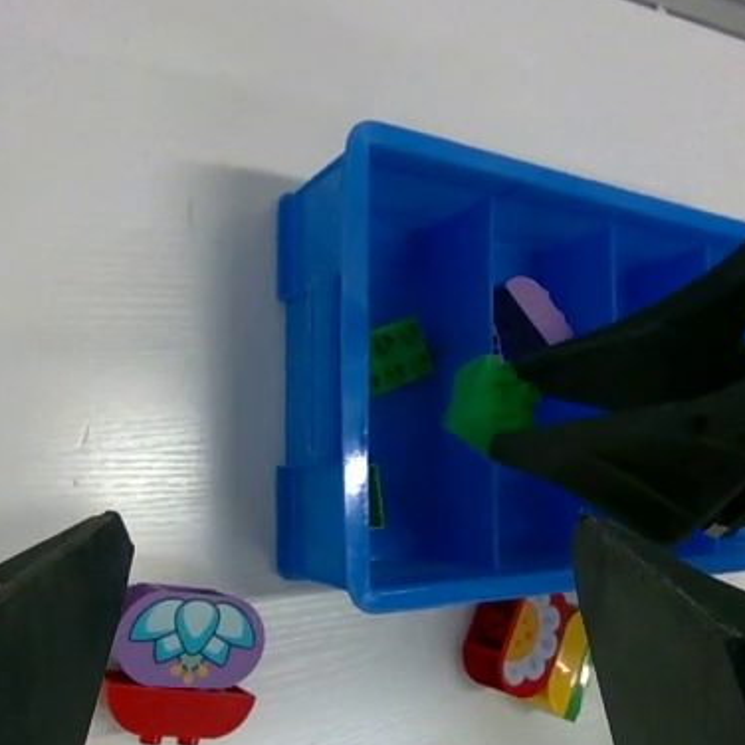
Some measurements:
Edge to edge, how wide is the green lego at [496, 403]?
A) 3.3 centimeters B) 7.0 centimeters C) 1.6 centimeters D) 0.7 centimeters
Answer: A
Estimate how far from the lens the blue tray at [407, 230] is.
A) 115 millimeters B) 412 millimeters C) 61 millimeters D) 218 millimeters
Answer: B
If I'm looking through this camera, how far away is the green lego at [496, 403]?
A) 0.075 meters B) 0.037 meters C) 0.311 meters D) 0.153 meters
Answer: C
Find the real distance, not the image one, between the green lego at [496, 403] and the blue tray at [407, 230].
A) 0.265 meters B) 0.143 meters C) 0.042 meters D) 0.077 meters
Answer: B
